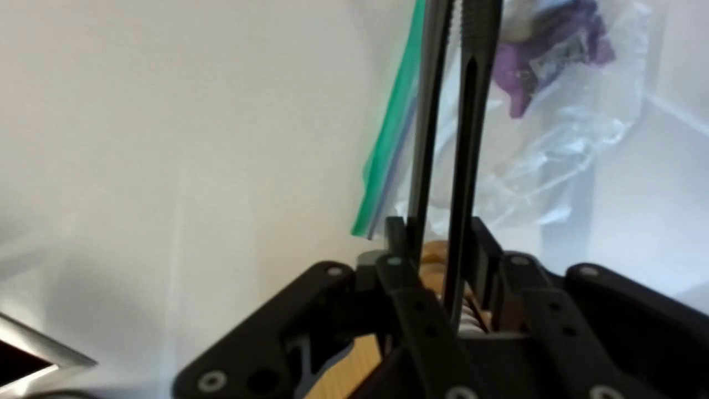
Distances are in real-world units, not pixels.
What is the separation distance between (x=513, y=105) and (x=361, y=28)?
10.0 cm

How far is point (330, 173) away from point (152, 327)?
18.2cm

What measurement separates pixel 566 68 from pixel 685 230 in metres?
0.311

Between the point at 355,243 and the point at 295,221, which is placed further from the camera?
the point at 355,243

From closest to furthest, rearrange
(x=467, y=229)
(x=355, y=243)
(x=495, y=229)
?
(x=467, y=229)
(x=355, y=243)
(x=495, y=229)

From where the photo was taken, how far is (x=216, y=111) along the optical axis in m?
0.203

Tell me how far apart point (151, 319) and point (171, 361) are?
2.40 inches

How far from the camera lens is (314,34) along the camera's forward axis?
0.625 feet

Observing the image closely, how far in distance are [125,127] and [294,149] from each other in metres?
0.084

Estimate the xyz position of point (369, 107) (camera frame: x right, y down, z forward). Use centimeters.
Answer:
(0.7, -5.2, 22.4)

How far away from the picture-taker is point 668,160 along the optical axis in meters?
0.333

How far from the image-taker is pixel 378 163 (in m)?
0.241

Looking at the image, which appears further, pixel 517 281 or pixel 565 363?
pixel 517 281

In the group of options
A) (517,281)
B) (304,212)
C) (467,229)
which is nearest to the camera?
(517,281)

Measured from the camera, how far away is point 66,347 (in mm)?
291

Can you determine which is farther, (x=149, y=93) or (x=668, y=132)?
(x=668, y=132)

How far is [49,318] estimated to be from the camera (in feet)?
0.880

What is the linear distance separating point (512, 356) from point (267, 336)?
2.15 inches

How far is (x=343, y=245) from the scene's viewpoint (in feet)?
0.964

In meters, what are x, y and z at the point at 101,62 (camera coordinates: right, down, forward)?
(-0.110, -0.059, 0.175)

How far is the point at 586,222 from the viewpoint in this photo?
36.4cm

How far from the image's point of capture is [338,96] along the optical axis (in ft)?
0.705

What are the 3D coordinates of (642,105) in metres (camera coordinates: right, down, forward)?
(0.196, -0.066, 0.280)
